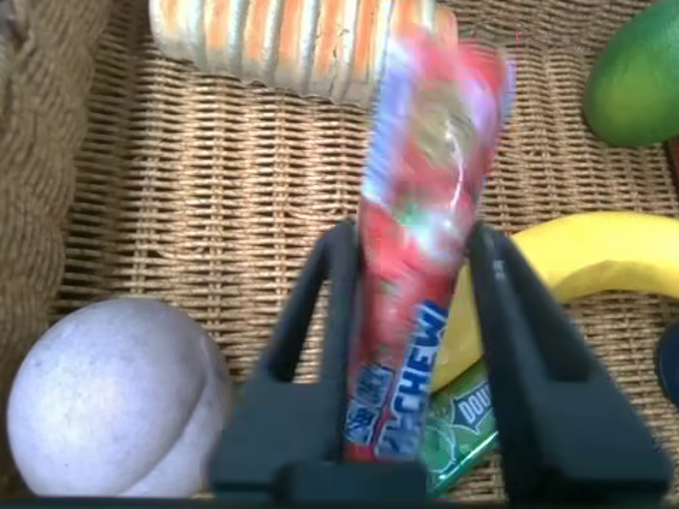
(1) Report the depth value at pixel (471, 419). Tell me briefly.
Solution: Roughly 17.8 cm from the viewpoint.
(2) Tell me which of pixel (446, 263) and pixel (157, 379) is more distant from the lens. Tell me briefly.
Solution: That would be pixel (157, 379).
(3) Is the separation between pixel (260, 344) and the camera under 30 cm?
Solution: yes
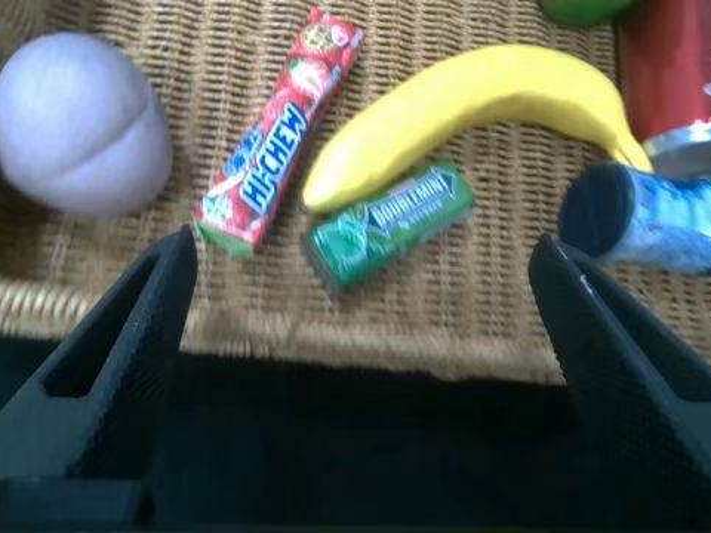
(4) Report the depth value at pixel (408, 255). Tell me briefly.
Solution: Roughly 24.2 cm from the viewpoint.
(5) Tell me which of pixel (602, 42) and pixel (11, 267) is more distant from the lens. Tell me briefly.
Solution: That would be pixel (602, 42).
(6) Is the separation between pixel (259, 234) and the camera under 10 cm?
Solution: no
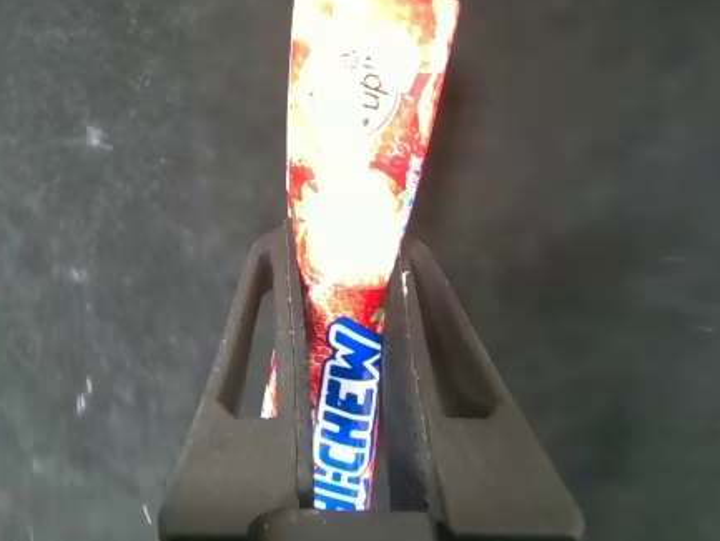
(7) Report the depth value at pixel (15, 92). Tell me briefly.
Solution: Roughly 12.2 cm from the viewpoint.
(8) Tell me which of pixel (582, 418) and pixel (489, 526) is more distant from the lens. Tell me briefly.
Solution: That would be pixel (582, 418).
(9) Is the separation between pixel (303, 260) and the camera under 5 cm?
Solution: no
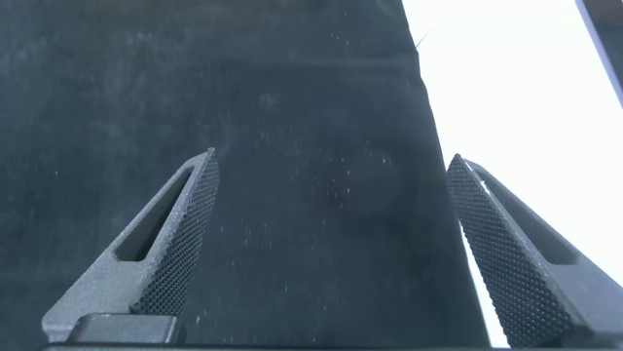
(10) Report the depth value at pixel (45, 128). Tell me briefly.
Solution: Roughly 28.8 cm from the viewpoint.
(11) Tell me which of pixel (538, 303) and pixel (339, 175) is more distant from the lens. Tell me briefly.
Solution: That would be pixel (339, 175).
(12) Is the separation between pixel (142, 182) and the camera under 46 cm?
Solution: yes
